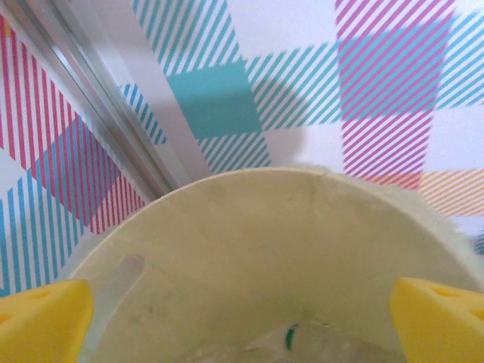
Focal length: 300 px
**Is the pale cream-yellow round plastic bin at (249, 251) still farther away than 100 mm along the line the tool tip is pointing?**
yes

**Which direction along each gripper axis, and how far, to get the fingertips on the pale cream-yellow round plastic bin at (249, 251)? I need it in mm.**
right: 12 / down: 119 / forward: 168

